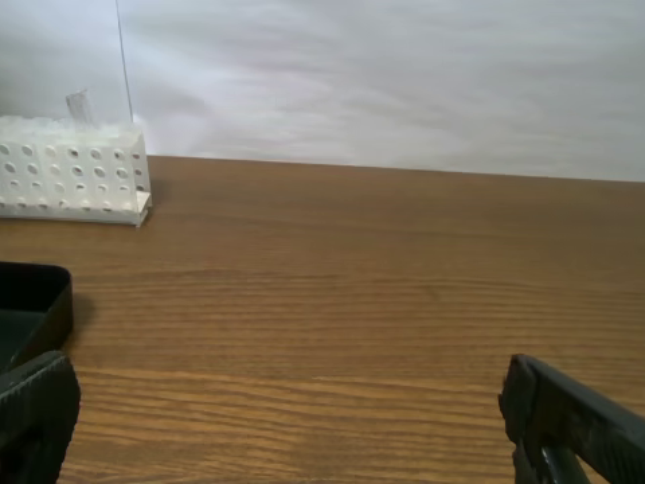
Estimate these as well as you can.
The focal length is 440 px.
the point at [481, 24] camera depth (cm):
54
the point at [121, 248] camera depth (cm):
41
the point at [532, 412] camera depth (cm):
9
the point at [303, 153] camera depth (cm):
62
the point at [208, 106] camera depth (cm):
58
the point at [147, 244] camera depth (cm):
43
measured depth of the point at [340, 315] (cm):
37
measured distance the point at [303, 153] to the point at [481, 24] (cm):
27
